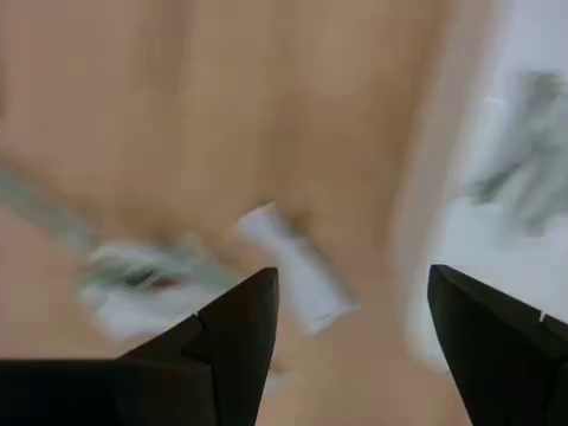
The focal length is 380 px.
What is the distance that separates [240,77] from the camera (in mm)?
196

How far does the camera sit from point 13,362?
1.45 inches

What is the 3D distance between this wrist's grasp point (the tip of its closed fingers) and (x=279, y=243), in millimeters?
110

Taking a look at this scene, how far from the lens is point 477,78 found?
0.19 metres

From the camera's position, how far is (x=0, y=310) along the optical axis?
235 millimetres

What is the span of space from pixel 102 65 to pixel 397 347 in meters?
0.23

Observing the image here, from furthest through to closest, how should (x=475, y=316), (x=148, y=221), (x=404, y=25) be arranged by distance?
(x=148, y=221)
(x=404, y=25)
(x=475, y=316)

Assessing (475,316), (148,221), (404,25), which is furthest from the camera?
(148,221)

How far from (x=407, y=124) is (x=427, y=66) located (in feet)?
0.10

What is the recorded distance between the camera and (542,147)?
0.653 ft

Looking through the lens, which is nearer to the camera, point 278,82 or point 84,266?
point 278,82

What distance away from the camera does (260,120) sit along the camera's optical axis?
202mm

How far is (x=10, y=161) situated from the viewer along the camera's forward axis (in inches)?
8.31

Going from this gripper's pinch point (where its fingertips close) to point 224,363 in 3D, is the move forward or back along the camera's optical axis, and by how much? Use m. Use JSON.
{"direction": "back", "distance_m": 0.045}

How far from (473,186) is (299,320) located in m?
0.13

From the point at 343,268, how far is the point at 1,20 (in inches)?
8.35

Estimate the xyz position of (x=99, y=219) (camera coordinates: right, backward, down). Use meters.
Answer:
(-0.100, -0.218, 0.004)

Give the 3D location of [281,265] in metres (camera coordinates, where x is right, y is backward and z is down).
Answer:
(-0.001, -0.223, 0.031)

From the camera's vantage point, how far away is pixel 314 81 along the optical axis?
19.6 cm

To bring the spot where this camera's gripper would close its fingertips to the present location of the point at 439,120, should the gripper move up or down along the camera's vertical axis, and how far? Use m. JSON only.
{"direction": "up", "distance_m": 0.069}

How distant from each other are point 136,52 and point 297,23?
0.08 metres

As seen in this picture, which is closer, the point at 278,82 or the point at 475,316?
the point at 475,316

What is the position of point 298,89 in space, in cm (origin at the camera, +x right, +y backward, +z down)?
(0.8, -19.7, -6.4)

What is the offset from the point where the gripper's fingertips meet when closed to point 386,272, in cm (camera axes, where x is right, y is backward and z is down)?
(4.1, -11.4, 1.6)

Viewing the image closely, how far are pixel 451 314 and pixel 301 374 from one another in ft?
0.58

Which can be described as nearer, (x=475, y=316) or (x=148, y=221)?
(x=475, y=316)

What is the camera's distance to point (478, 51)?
0.19m
